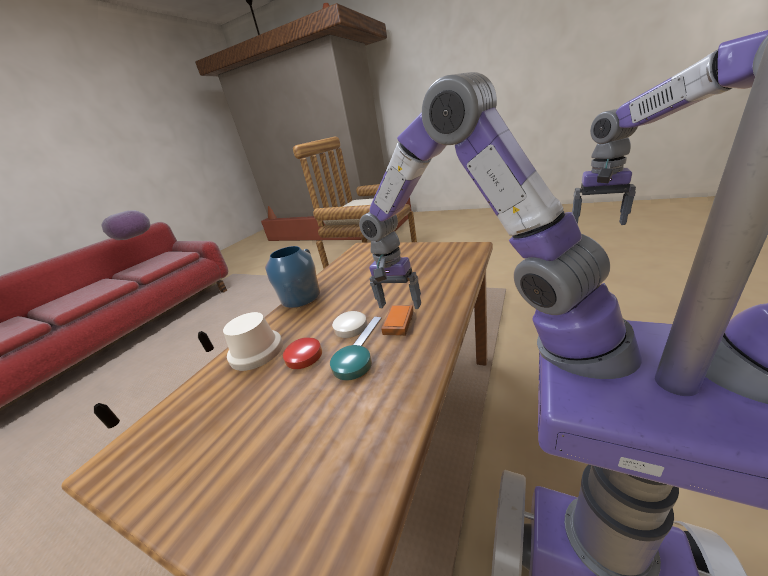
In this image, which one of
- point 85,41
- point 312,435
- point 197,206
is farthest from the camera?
point 197,206

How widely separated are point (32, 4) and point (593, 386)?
553.3 cm

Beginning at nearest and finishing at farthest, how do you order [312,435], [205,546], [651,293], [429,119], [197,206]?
[429,119] < [205,546] < [312,435] < [651,293] < [197,206]

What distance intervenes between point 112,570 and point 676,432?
193.2 centimetres

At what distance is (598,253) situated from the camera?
49.0cm

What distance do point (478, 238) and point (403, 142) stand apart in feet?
10.784

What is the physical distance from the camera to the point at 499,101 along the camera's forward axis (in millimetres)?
3897

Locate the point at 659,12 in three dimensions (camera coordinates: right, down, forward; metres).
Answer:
(2.717, -2.717, 3.023)

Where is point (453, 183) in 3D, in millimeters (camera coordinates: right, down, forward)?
(1049, -1578, 4627)

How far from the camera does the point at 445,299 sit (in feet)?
3.725

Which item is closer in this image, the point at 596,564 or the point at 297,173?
the point at 596,564

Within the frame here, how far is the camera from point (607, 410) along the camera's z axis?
467mm

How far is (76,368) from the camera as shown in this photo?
2601 mm

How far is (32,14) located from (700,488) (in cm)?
565.1

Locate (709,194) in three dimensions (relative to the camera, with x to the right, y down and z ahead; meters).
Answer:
(3.758, -1.079, 3.538)

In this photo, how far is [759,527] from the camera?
40.37 inches

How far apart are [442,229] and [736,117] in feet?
10.370

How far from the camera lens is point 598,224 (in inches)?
133.56

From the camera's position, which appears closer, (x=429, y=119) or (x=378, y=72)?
(x=429, y=119)

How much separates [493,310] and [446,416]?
1012mm

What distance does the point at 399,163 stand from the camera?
1.895ft

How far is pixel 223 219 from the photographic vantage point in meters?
5.092
